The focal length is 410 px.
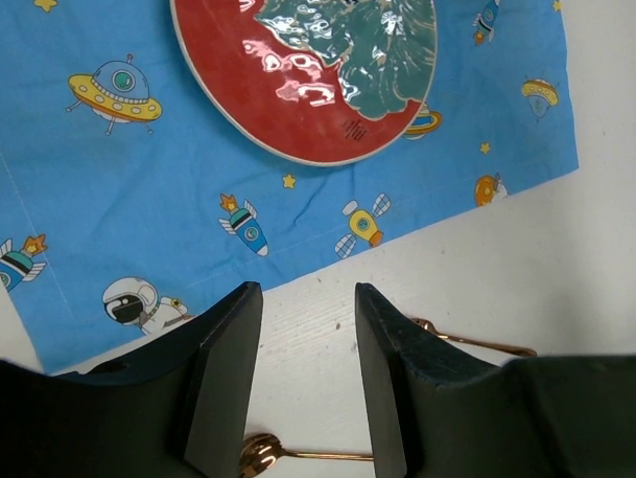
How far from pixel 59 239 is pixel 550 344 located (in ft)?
1.671

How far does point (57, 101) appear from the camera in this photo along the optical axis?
26.6 centimetres

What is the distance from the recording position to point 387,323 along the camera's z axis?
0.329 feet

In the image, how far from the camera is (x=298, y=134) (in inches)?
12.30

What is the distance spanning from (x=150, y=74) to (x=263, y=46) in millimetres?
83

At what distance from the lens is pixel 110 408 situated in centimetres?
4.8

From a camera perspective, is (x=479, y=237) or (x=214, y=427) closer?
(x=214, y=427)

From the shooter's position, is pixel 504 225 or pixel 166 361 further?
pixel 504 225

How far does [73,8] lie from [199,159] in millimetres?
120

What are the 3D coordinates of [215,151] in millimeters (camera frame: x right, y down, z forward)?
(-76, -65, 307)

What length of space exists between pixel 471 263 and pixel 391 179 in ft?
0.424

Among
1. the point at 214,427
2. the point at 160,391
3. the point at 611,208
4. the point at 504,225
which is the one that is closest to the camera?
the point at 160,391

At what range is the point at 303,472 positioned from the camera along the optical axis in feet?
1.182

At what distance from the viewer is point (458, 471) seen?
0.158 feet

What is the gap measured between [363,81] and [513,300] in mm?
287

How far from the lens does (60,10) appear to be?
262mm

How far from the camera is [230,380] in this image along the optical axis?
102mm

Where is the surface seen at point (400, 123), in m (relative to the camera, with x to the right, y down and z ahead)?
(0.069, -0.096, 0.342)

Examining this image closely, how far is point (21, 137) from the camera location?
0.260m

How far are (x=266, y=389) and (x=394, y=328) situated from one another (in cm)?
27.2

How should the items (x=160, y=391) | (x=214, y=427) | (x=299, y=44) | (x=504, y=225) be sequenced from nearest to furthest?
1. (x=160, y=391)
2. (x=214, y=427)
3. (x=299, y=44)
4. (x=504, y=225)

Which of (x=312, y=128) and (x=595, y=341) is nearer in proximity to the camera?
(x=312, y=128)

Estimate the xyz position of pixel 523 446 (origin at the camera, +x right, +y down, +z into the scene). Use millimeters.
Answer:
(17, 17, 33)
